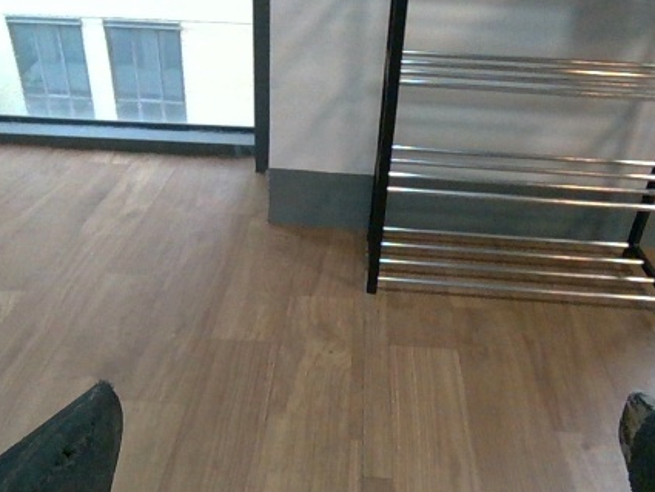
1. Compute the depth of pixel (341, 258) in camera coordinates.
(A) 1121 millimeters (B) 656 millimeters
A
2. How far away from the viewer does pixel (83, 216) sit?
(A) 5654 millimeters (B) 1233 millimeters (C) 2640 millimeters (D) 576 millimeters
B
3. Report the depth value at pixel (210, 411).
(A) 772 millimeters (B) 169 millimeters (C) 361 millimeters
A
